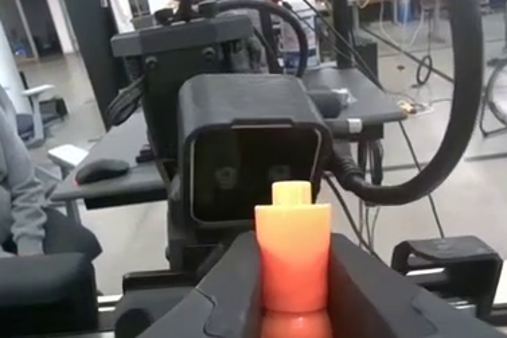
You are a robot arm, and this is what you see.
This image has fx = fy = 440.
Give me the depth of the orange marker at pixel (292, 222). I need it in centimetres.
9.3 centimetres
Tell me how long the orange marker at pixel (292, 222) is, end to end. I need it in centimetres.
2.8 centimetres
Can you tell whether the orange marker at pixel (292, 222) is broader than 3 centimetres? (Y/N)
N
